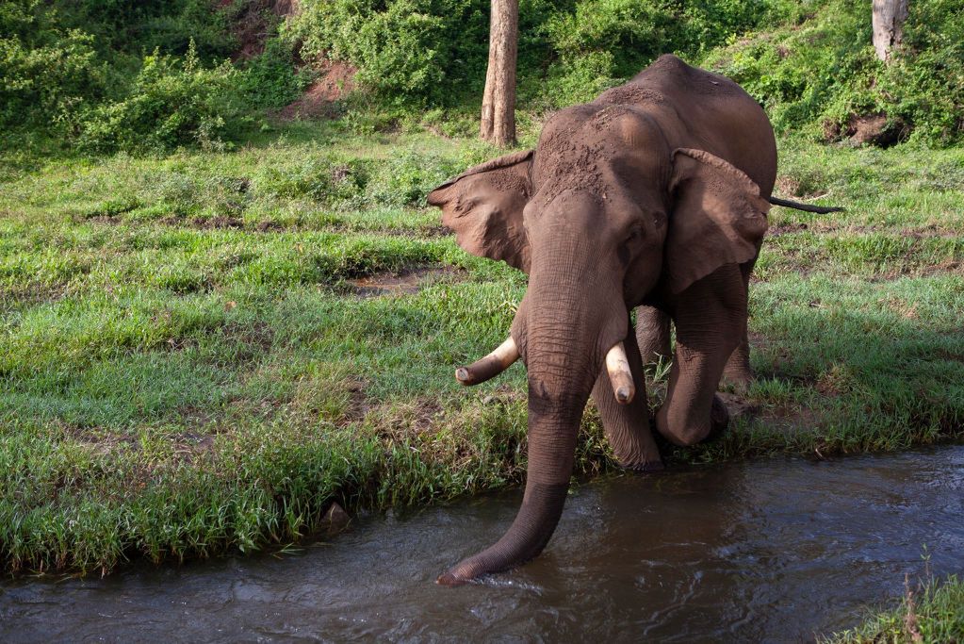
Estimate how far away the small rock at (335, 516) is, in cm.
543.4
